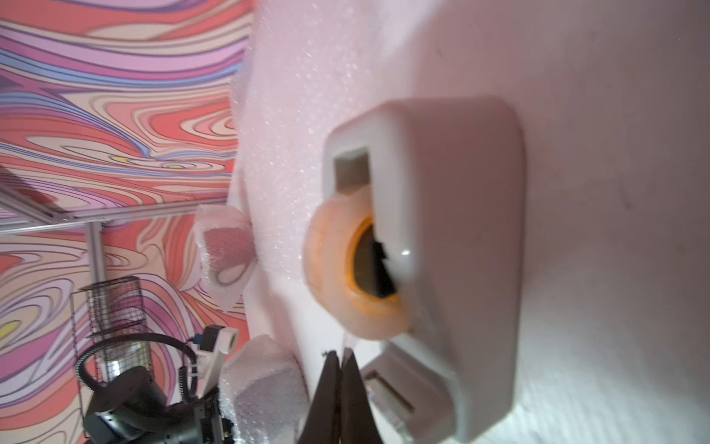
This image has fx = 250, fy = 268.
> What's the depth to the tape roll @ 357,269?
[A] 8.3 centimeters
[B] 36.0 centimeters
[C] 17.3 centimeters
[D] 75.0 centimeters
A
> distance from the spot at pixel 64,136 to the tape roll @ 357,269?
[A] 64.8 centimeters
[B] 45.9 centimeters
A
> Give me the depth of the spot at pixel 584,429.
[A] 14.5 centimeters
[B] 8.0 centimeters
B
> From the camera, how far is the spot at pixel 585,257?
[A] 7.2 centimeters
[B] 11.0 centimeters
A
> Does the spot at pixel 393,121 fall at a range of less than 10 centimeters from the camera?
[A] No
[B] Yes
B
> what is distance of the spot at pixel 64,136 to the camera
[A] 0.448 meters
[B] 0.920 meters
A
